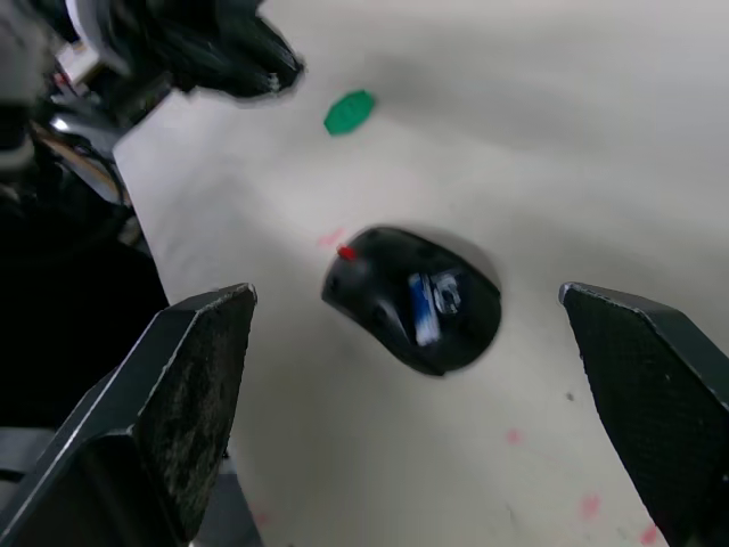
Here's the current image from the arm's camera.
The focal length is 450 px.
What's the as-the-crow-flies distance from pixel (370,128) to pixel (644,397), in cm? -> around 30.8 centimetres
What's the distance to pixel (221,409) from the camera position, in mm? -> around 78 millimetres
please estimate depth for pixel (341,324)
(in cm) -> around 26.6 centimetres
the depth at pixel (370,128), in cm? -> around 35.0 centimetres
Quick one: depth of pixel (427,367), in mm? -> around 210 millimetres
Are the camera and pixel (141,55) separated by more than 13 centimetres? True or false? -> true
